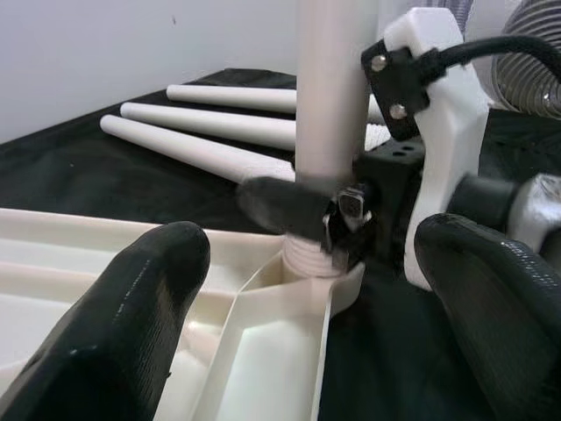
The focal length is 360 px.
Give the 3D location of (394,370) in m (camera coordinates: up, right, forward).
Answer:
(-0.095, 0.065, 0.208)

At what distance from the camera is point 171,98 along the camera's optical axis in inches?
23.44

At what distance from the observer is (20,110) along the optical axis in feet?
1.54

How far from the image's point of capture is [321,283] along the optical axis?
0.21 metres

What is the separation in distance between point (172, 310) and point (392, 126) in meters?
0.12

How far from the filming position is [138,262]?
0.07 m

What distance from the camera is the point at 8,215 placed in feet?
0.89

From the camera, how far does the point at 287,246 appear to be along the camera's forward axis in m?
0.22

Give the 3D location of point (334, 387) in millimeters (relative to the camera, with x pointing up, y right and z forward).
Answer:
(-101, 28, 200)

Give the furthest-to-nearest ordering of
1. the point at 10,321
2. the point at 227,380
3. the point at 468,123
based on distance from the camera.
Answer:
the point at 10,321, the point at 227,380, the point at 468,123

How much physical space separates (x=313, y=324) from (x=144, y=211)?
0.21 meters

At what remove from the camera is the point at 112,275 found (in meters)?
0.07

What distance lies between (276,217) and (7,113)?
46.1cm

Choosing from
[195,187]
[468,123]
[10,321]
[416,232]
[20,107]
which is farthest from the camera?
[20,107]

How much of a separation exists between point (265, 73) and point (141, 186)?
1.557ft

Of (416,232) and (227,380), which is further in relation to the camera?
(227,380)

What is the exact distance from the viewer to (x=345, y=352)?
0.22 m

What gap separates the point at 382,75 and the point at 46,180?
15.12 inches

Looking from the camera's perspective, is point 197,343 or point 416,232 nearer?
point 416,232

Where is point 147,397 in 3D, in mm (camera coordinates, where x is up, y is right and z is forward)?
(-34, -25, 64)

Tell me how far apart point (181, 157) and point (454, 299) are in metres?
0.36

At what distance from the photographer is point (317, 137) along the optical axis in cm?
18.6

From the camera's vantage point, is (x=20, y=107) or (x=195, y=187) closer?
(x=195, y=187)
